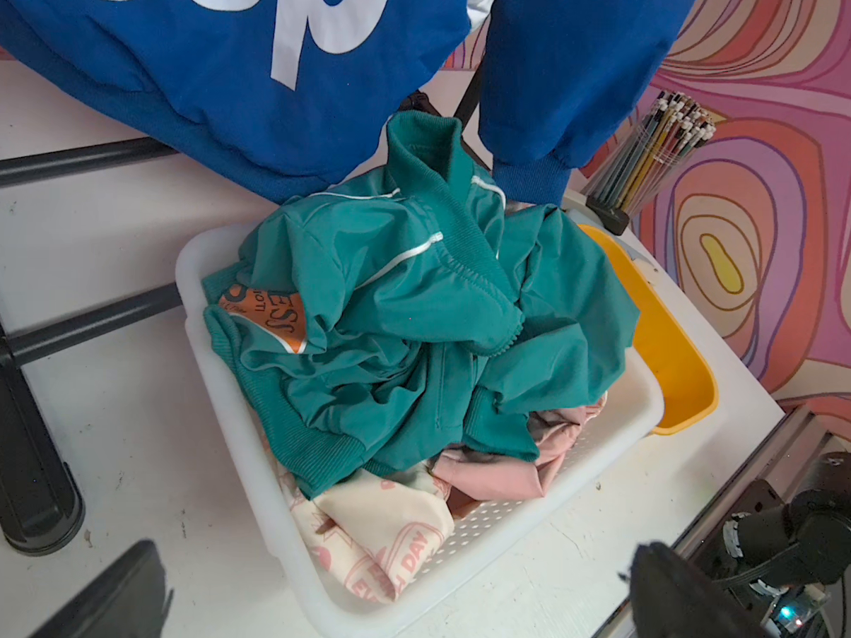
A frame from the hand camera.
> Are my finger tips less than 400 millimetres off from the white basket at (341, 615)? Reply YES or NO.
YES
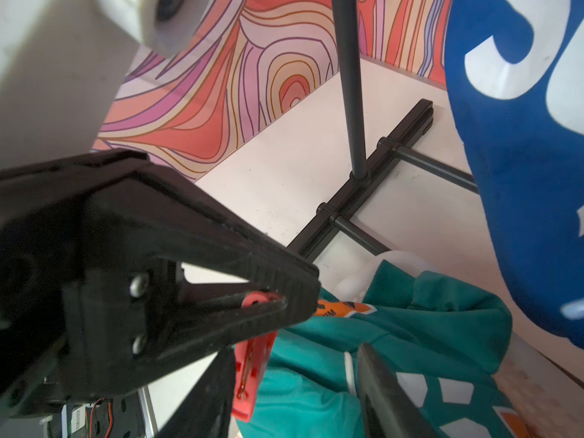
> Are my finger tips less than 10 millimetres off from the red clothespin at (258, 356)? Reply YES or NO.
NO
